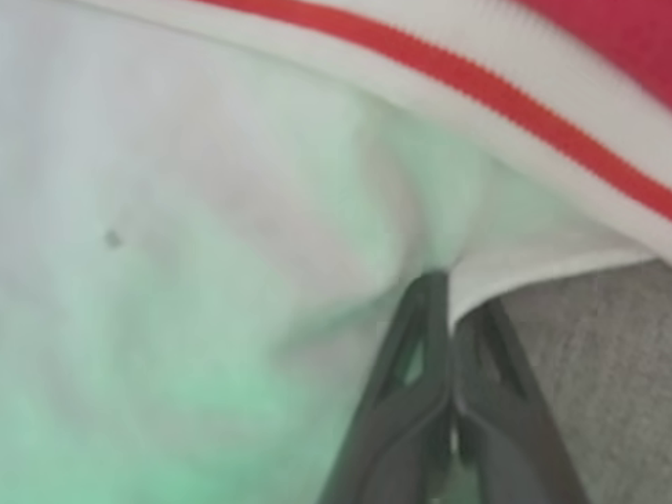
Say the depth of pixel <382, 169>. A rough figure will do.
9 cm
what's the real distance pixel <668, 97> to pixel <378, 205>
A rough figure will do.
4 cm
depth of pixel <370, 264>
A rough figure will do.
9 cm
Checking: how far is pixel <565, 365> from my camera right now? A rough figure will do.
10 cm
please estimate depth for pixel <668, 97>
A rough figure will do.
8 cm
Compute the depth of pixel <480, 91> in camera coordinates. A rough figure will do.
9 cm
